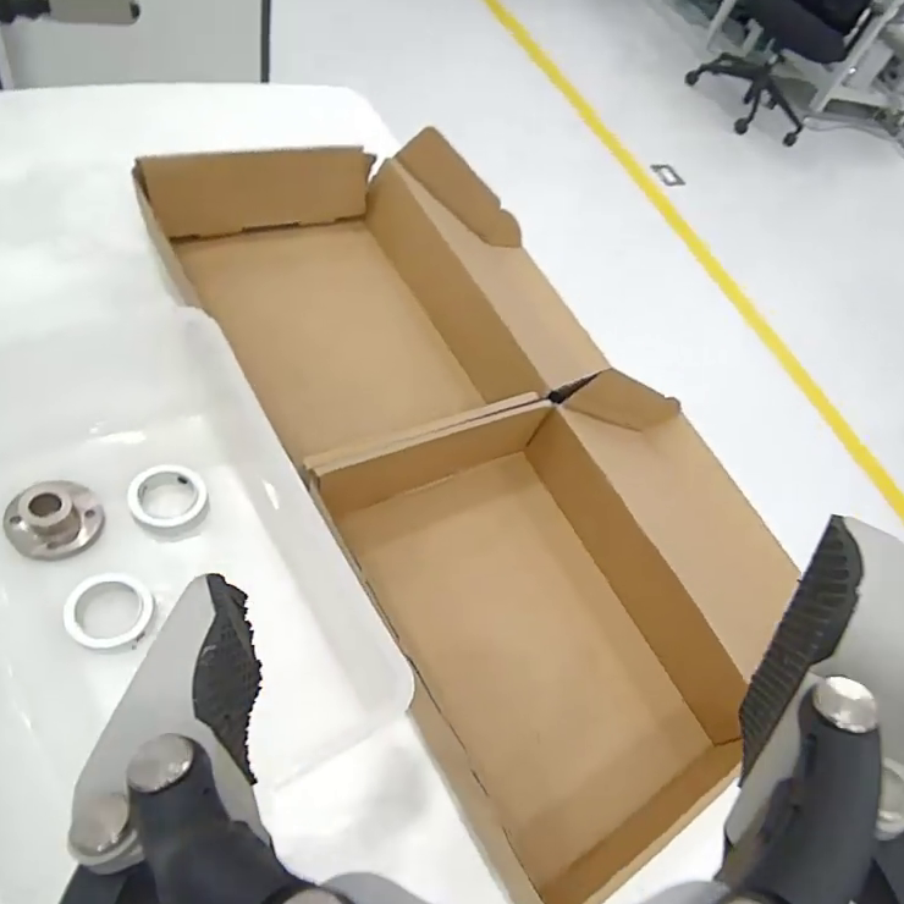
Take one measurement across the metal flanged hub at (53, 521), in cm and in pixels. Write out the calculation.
Actual span ≈ 4.9 cm
Opposite edges: (35, 485), (70, 555)
Span in the image = √((70 - 35)² + (555 - 485)²) = 78 px
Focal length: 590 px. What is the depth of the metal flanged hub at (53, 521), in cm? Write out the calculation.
Distance = focal length × actual span / span in the image = 590 × 4.9 / 78 = 37.1 cm
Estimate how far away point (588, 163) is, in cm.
212.2
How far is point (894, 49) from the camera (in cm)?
297.1
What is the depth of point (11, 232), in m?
0.47
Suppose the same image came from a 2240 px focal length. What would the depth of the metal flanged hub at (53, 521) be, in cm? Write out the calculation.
Distance = focal length × actual span / span in the image = 2240 × 4.9 / 78 = 140.7 cm
